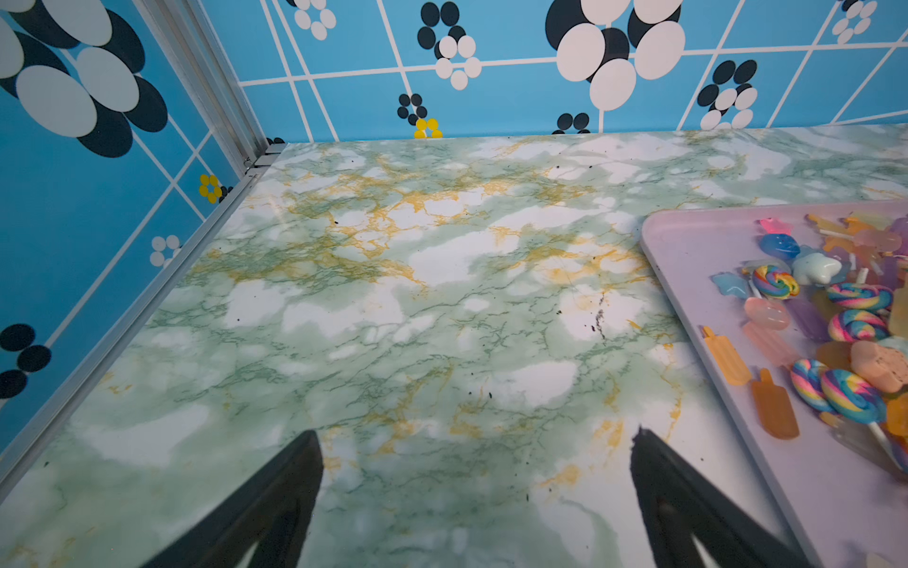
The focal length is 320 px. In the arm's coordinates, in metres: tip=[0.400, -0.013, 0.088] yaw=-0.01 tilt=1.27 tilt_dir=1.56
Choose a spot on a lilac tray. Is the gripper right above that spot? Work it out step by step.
Lilac tray: pixel (843, 503)
Spot straight below the gripper: (474, 510)
Offset right in the image ≈ 0.171 m
Offset up in the image ≈ 0.000 m
Image right, in the arm's axes = (cos(yaw), sin(yaw)) = (cos(-0.01), sin(-0.01)) = (1.000, -0.010)
Image up, in the arm's axes = (-sin(yaw), cos(yaw)) = (0.010, 1.000)
Move = offset right · image right + offset up · image up = 0.171 · (1.000, -0.010) + 0.000 · (0.010, 1.000) = (0.171, -0.002) m
Target = tip + move = (0.400, -0.013) + (0.171, -0.002) = (0.571, -0.015) m
Distance to move = √(0.171² + (-0.002)²) = 0.171 m
Lined up (within 0.02 m)? 0.171 ≥ 0.02, so no
